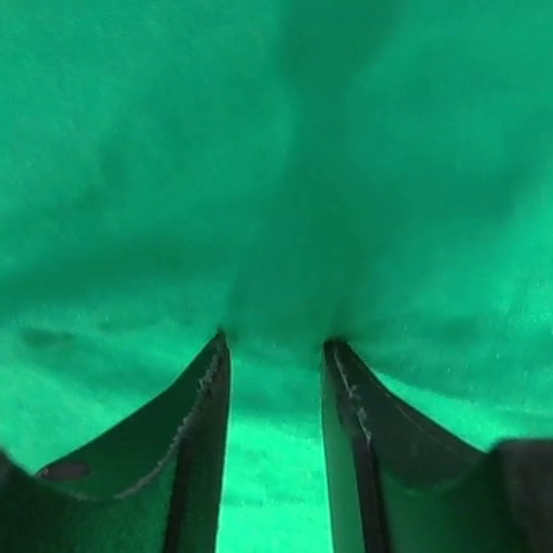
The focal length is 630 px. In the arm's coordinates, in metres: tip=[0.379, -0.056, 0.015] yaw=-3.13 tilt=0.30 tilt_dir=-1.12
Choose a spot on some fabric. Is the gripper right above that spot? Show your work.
Fabric: at (476, 132)
Spot straight below the gripper: (281, 341)
Gap right in the image ≈ 0.037 m
Gap up in the image ≈ 0.056 m
Image right, in the arm's axes = (cos(yaw), sin(yaw)) = (cos(-3.13), sin(-3.13)) = (-1.000, -0.012)
Image up, in the arm's axes = (-sin(yaw), cos(yaw)) = (0.012, -1.000)
Move = gap right * image right + gap up * image up = 0.037 * (-1.000, -0.012) + 0.056 * (0.012, -1.000) = (-0.036, -0.056) m
Goal = tip + move = (0.379, -0.056) + (-0.036, -0.056) = (0.343, -0.112) m
Length of the move = sqrt((-0.036)^2 + (-0.056)^2) = 0.067 m
Lined up (within 0.02 m)? 0.067 >= 0.02, so no
